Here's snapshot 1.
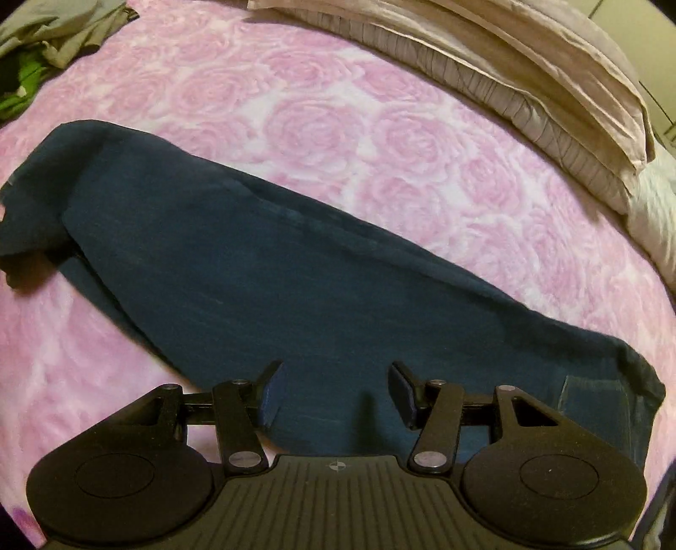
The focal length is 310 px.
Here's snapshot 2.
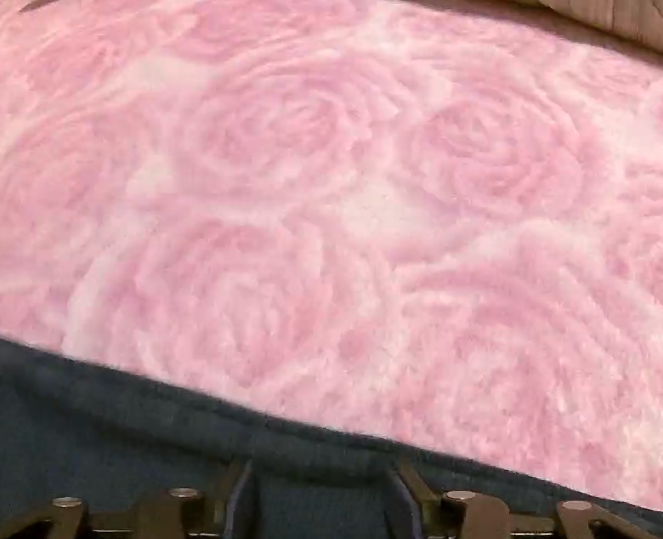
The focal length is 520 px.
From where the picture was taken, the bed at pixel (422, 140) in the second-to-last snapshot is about 0.347 meters away.
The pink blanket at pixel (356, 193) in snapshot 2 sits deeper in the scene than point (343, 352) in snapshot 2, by 0.051 meters.
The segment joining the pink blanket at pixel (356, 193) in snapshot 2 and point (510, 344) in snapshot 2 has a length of 0.094 meters.
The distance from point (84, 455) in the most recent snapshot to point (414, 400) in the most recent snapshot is 0.104 meters.
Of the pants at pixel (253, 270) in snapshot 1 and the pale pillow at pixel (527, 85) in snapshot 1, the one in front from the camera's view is the pants.
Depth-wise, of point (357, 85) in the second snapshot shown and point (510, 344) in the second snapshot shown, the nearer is point (510, 344) in the second snapshot shown.
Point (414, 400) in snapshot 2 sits 0.165 meters from the camera.
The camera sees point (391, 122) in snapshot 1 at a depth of 0.347 meters.
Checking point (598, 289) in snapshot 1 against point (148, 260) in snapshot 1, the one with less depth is point (148, 260) in snapshot 1.
